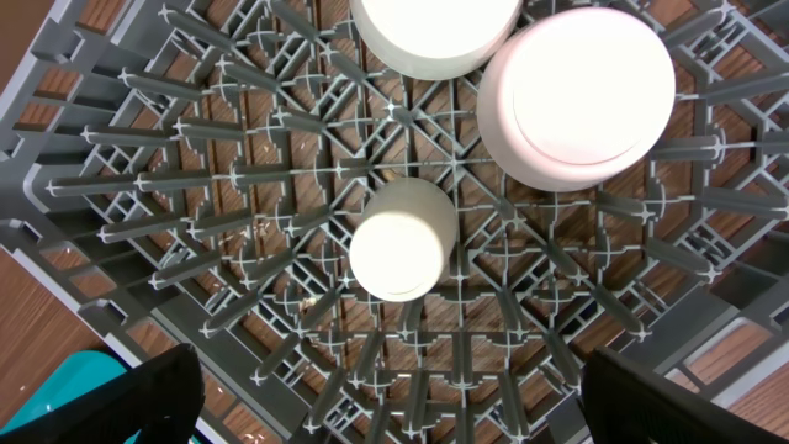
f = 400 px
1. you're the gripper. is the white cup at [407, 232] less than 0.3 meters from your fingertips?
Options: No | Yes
Yes
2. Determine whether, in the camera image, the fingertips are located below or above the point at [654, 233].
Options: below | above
below
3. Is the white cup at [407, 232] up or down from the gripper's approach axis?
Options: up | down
down
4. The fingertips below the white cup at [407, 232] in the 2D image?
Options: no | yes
yes
